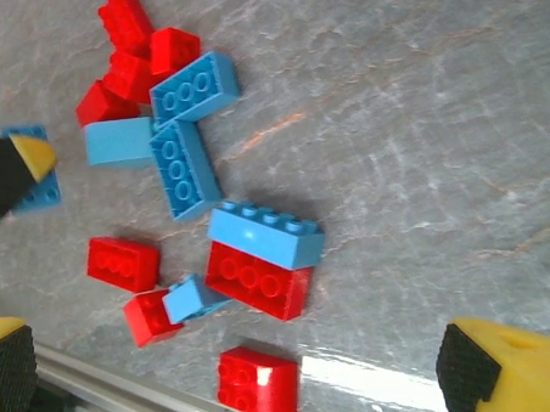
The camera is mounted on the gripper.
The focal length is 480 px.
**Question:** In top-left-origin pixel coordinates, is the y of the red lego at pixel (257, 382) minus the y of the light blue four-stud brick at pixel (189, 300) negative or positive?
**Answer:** positive

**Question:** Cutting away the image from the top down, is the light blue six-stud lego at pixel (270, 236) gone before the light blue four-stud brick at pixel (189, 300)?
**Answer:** yes

